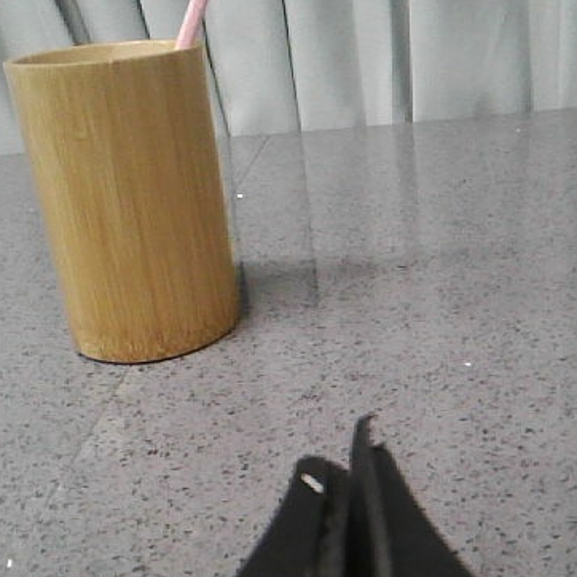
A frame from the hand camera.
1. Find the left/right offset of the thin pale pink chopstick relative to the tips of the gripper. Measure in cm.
Roughly 6.6 cm left for the thin pale pink chopstick.
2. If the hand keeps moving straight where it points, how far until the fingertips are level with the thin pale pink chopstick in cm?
25.0 cm ahead.
